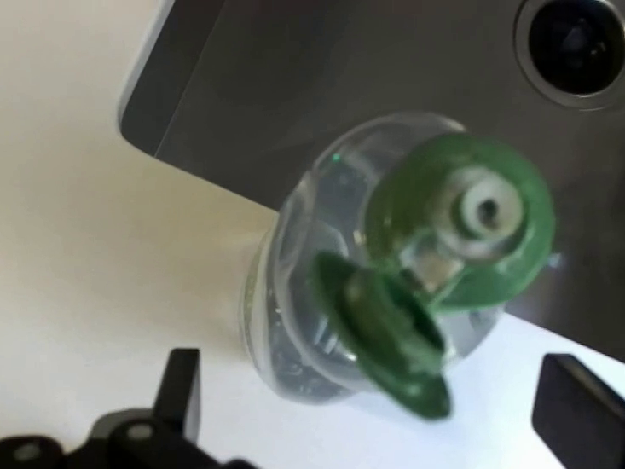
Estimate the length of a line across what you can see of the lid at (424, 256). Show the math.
Actual span ≈ 2.7 cm
Edge pixels: (364, 217), (499, 304)
Apparent span = √((499 − 364)² + (304 − 217)²) = 161 px
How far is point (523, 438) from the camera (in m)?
0.331
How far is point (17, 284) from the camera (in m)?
0.313
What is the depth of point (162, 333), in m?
0.316
